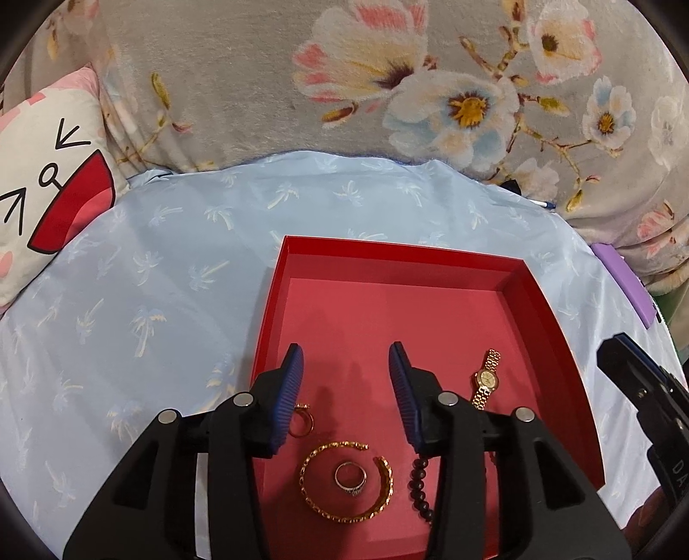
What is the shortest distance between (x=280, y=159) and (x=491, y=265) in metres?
0.340

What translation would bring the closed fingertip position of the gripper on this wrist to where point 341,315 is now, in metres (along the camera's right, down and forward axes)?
(-0.002, -0.005, 0.093)

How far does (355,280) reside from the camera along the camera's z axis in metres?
0.250

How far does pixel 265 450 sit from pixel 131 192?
0.437 meters

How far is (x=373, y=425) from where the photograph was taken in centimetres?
16.0

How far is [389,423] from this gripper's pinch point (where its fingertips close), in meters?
0.078

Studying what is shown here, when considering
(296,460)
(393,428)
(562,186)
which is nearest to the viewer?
(296,460)

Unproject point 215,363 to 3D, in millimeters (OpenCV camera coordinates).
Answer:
(-99, 64, 178)

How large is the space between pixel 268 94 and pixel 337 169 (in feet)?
0.521

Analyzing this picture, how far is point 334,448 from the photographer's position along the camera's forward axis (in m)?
0.146

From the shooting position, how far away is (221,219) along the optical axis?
11.11 inches

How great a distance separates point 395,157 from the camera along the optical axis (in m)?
0.403

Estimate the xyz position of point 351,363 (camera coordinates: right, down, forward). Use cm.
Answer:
(0.5, 6.3, 19.3)

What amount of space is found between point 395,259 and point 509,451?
0.191 meters

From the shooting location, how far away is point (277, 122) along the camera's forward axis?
342mm

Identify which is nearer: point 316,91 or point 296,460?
point 296,460

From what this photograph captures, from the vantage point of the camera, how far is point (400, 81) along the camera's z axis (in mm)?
287

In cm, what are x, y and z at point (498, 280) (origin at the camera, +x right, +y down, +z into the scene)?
(16.6, 0.1, 25.2)

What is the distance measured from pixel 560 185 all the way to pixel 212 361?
63.6 cm

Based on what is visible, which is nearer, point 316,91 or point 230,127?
point 316,91

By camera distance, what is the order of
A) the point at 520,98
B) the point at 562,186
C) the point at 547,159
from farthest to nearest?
the point at 562,186 → the point at 547,159 → the point at 520,98

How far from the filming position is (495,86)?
0.266 meters

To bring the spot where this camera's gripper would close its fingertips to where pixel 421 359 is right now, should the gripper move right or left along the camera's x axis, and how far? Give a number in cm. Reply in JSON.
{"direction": "right", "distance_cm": 6.2}

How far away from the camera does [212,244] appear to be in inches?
10.25

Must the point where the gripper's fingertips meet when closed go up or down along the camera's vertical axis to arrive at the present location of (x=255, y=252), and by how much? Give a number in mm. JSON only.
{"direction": "up", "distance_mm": 63}

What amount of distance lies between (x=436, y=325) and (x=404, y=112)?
309 mm

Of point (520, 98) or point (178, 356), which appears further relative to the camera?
point (520, 98)
